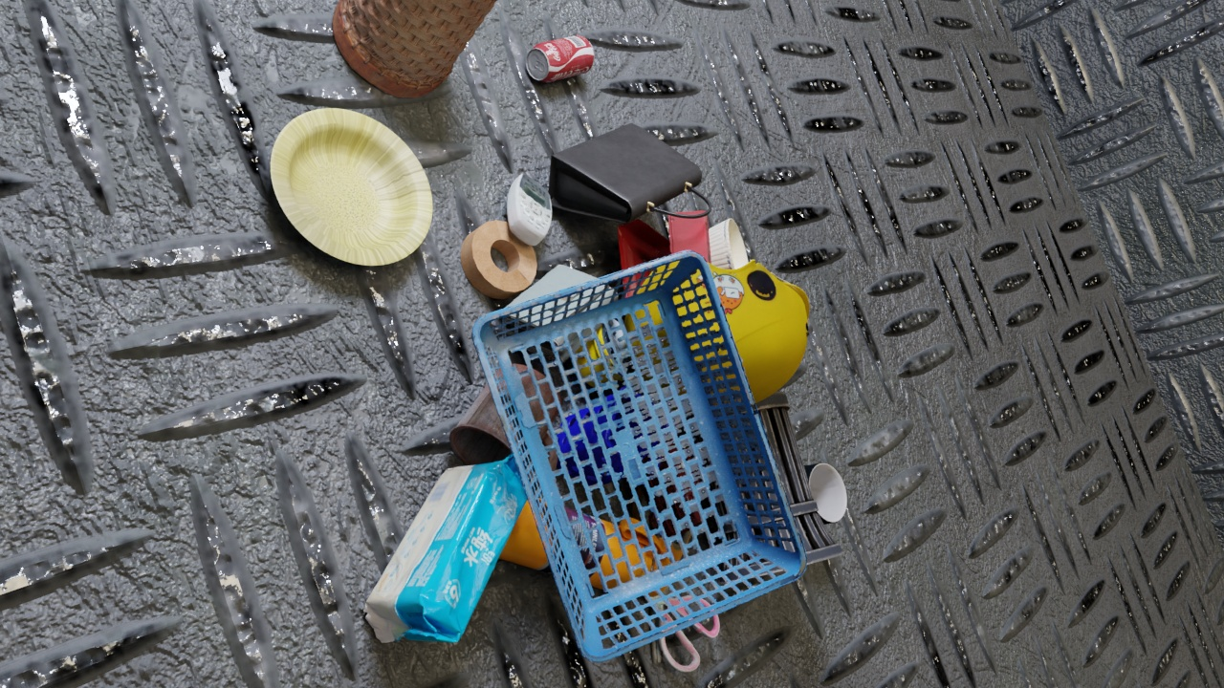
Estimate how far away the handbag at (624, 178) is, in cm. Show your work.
Edge pixels: (553, 205), (682, 155)
True size parallel to the image plane ≈ 18.5 cm
Size in the image = √((682 - 553)² + (205 - 155)²) = 138 px
Focal length ≈ 880 px
Depth = focal length · true size / size in the image = 880 · 18.5 / 138 = 118.0 cm
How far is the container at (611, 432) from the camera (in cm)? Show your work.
Edge pixels: (568, 475), (665, 417)
True size parallel to the image plane ≈ 13.6 cm
Size in the image = √((665 - 568)² + (475 - 417)²) = 113 px
Depth = focal length · true size / size in the image = 880 · 13.6 / 113 = 105.9 cm
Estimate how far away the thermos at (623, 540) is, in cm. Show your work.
Edge pixels: (510, 532), (681, 558)
True size parallel to the image plane ≈ 19.6 cm
Size in the image = √((681 - 510)² + (558 - 532)²) = 173 px
Depth = focal length · true size / size in the image = 880 · 19.6 / 173 = 99.7 cm
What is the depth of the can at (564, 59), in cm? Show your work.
Edge pixels: (526, 68), (594, 50)
True size parallel to the image plane ≈ 9.9 cm
Size in the image = √((594 - 526)² + (68 - 50)²) = 70 px
Depth = focal length · true size / size in the image = 880 · 9.9 / 70 = 124.5 cm
